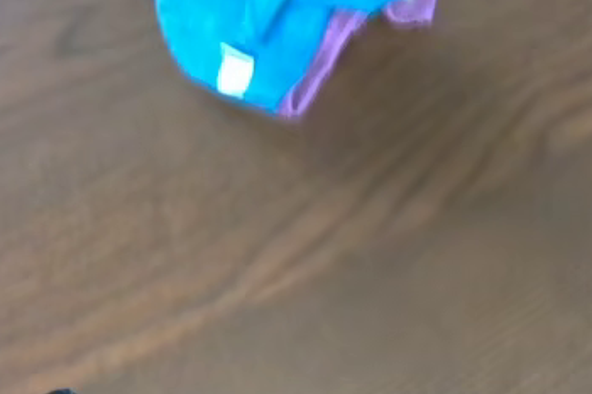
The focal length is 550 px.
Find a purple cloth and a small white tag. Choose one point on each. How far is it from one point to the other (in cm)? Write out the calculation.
Purple cloth: at (411, 9), depth ≈ 39.9 cm
Small white tag: at (239, 65), depth ≈ 35.8 cm
Difference across the image ≈ 12.9 cm
Depth difference = 39.9 - 35.8 = 4.1 cm
Straight-line distance = sqrt(difference across the image^2 + depth difference^2) = sqrt(12.9^2 + 4.1^2) = 13.5 cm
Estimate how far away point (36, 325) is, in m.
0.364
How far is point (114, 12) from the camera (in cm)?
43.7
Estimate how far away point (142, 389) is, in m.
0.346
